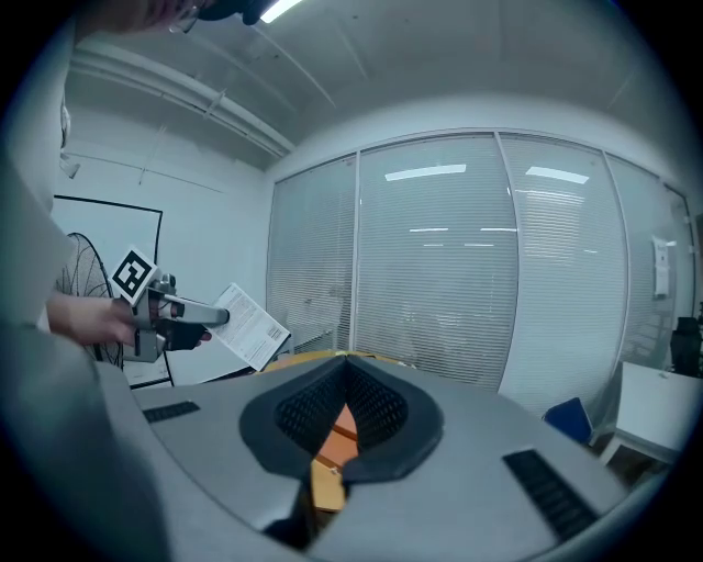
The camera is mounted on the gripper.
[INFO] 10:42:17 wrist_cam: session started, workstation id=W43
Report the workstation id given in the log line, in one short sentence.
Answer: The workstation id is W43.
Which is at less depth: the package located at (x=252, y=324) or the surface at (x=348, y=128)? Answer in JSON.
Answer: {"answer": "package located at (x=252, y=324)"}
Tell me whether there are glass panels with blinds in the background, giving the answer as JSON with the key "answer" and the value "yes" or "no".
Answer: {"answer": "yes"}
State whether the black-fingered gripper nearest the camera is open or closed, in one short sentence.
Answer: The gripper looks closed, with its black fingertips meeting.
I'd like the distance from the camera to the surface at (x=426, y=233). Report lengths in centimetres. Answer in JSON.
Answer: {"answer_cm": 102.1}
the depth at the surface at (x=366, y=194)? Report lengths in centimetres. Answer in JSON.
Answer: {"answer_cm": 122.1}
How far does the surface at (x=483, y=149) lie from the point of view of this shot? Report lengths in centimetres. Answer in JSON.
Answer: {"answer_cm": 80.6}
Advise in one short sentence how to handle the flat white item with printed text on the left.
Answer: Grip it gently by its edge so that it doesn't bend or crease.
